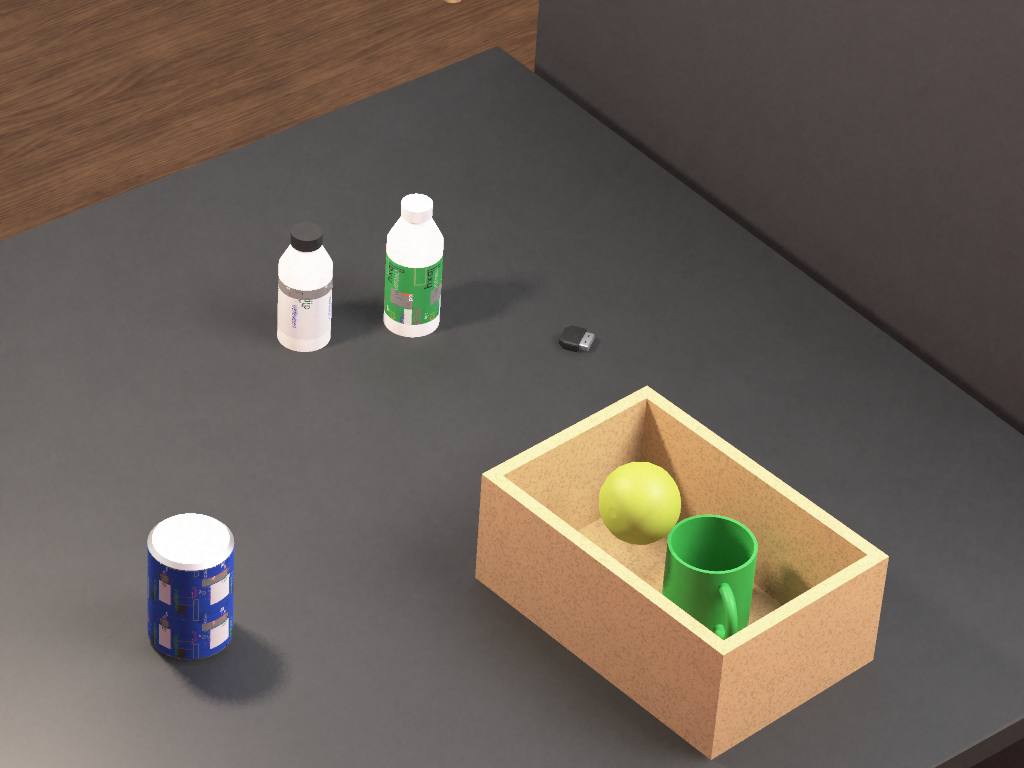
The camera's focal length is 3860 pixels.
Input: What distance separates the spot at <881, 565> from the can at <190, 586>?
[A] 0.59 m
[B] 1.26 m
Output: [A] 0.59 m
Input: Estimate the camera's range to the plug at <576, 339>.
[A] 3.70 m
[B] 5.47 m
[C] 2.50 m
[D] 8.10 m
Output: [A] 3.70 m
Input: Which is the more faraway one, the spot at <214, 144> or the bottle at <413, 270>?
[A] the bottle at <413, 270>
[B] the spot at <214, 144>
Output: [B] the spot at <214, 144>
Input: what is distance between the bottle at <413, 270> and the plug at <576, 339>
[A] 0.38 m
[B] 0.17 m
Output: [B] 0.17 m
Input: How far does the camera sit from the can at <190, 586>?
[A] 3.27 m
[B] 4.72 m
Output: [A] 3.27 m
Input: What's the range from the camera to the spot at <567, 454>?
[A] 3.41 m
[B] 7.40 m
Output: [A] 3.41 m
